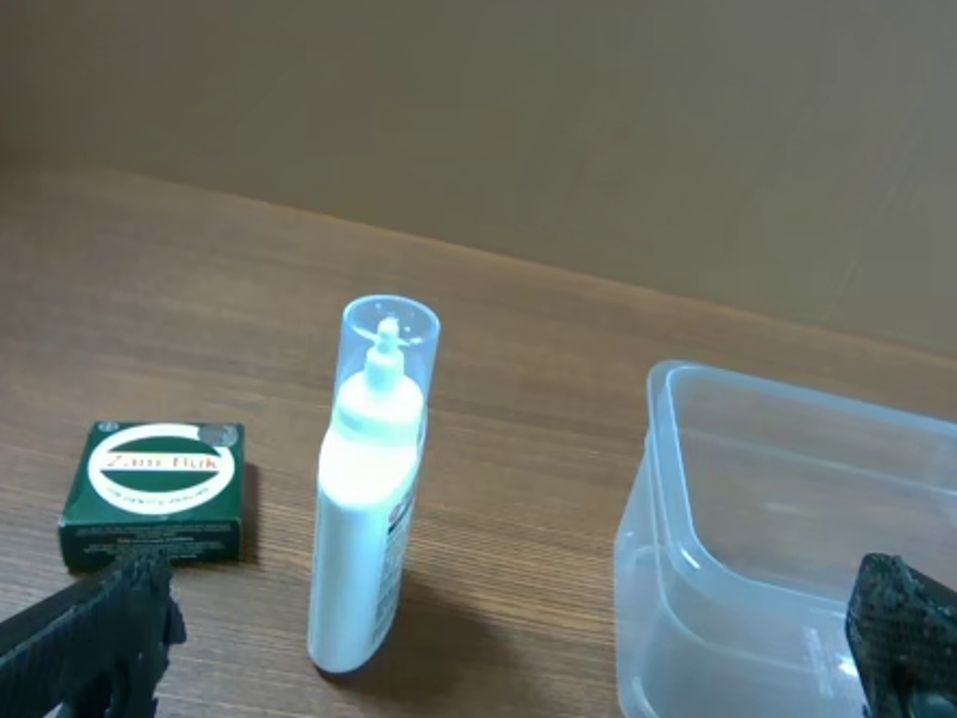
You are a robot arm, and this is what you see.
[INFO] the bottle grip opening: 2.9 cm
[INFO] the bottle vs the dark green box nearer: the bottle
